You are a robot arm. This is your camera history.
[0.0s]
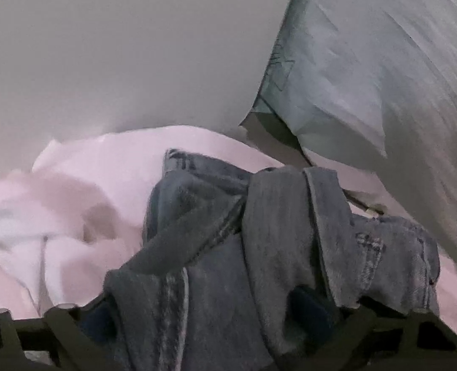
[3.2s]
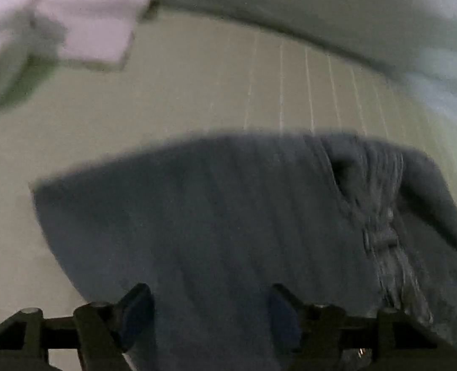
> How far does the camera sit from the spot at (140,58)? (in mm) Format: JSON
{"answer_mm": 352}
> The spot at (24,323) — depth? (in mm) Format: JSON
{"answer_mm": 75}
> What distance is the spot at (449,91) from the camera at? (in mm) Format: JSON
{"answer_mm": 463}
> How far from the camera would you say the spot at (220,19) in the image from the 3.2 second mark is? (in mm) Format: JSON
{"answer_mm": 443}
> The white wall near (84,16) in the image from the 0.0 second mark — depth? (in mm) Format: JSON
{"answer_mm": 176}
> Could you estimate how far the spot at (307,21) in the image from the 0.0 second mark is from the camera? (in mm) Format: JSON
{"answer_mm": 332}
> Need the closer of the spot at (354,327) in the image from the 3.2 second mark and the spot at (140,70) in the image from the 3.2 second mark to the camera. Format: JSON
{"answer": "spot at (354,327) in the image from the 3.2 second mark"}
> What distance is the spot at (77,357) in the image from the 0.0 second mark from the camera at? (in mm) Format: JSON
{"answer_mm": 62}
